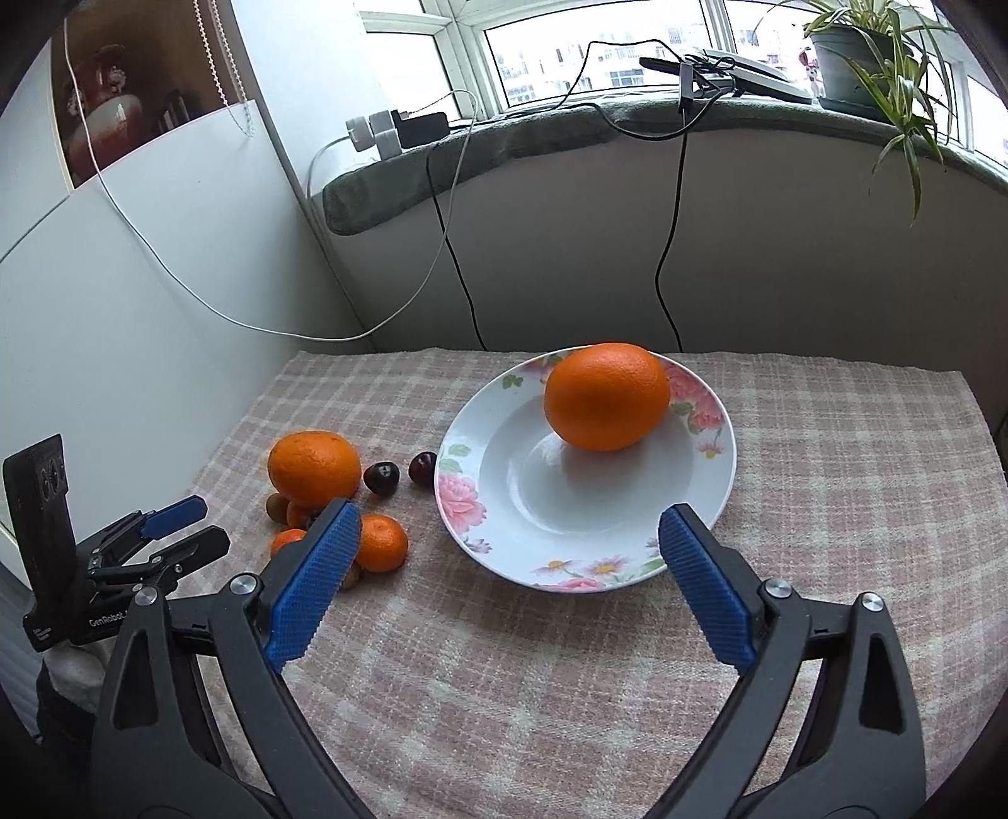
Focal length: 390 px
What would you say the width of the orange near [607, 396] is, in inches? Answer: 2.9
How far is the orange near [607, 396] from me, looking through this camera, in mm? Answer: 207
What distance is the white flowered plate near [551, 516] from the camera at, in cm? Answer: 22.1
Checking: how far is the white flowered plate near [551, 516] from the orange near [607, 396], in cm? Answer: 7.7
